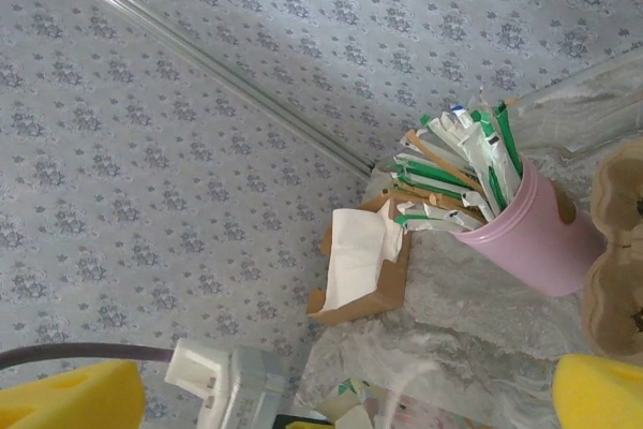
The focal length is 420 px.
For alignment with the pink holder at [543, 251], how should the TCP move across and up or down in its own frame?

199 millimeters right and 134 millimeters down

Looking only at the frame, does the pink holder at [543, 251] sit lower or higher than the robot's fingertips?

higher

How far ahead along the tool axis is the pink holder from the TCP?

292 millimeters

